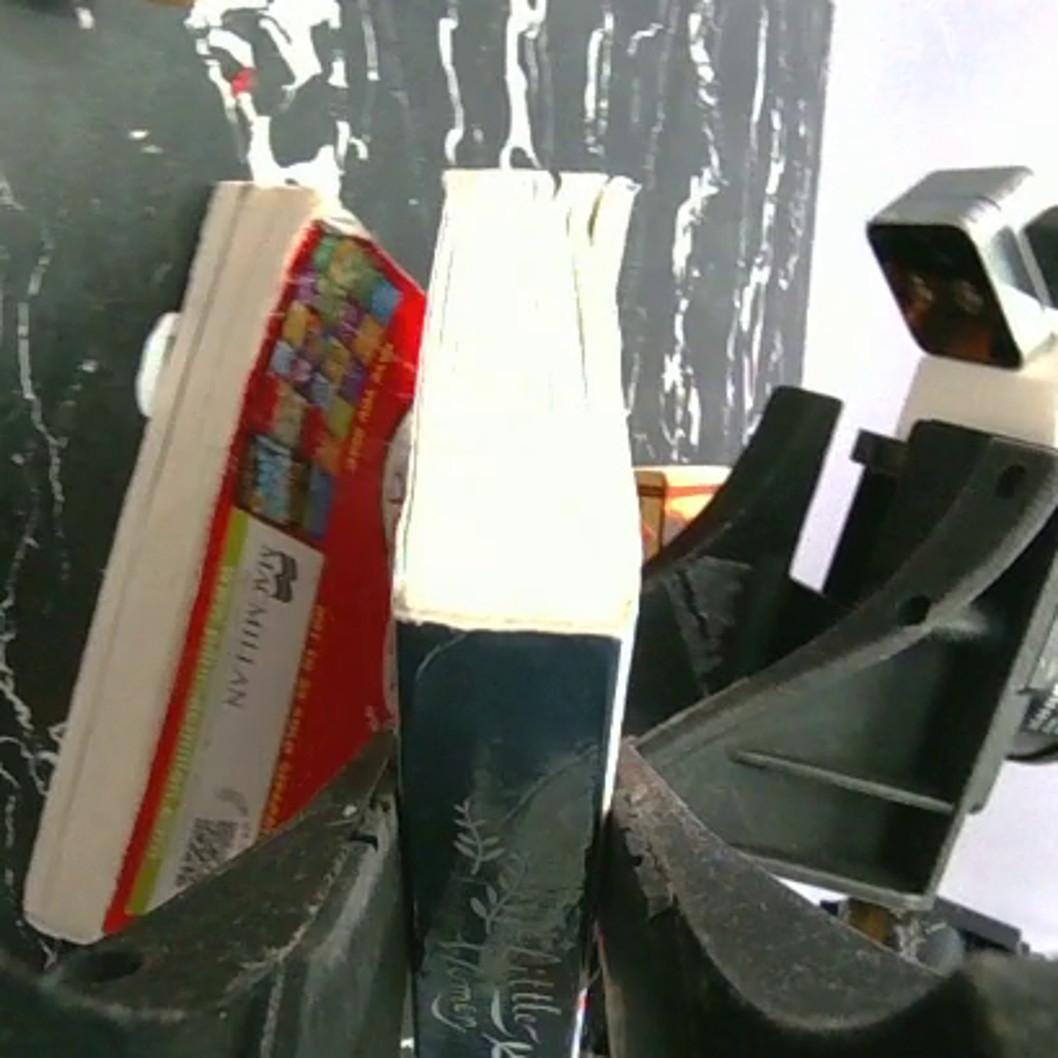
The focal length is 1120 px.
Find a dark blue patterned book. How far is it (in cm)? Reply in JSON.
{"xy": [518, 516], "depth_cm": 10.9}
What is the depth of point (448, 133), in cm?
26.6
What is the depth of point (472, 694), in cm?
10.3
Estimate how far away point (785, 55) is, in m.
0.535
